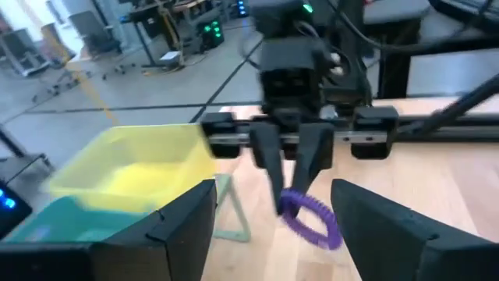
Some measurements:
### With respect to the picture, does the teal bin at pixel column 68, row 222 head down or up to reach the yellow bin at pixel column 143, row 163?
up

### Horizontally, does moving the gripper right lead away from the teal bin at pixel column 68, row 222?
yep

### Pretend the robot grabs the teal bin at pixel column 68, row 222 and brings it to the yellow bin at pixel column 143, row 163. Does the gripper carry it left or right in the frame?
right

